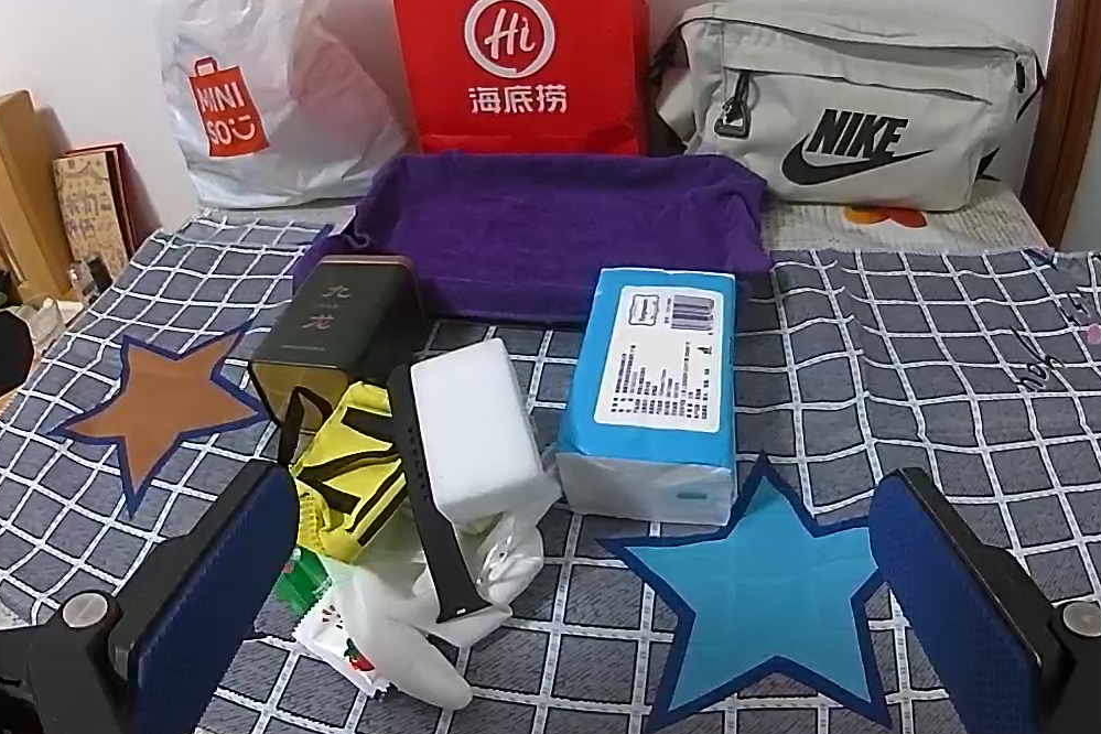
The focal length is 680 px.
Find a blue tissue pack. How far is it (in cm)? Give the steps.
Location: (646, 436)
Edges: (570, 392), (732, 398)
Apparent size = √((732 − 570)² + (398 − 392)²) = 162 px
Real size ≈ 8.6 cm
Distance = focal length × real size ÷ apparent size = 680 × 8.6 ÷ 162 = 36.1 cm
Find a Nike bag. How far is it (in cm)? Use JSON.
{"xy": [835, 103], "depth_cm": 56.4}
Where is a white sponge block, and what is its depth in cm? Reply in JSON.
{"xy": [481, 451], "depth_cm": 29.9}
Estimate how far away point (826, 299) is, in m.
0.487
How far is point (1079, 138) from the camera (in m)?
0.623
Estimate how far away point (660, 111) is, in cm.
63.8
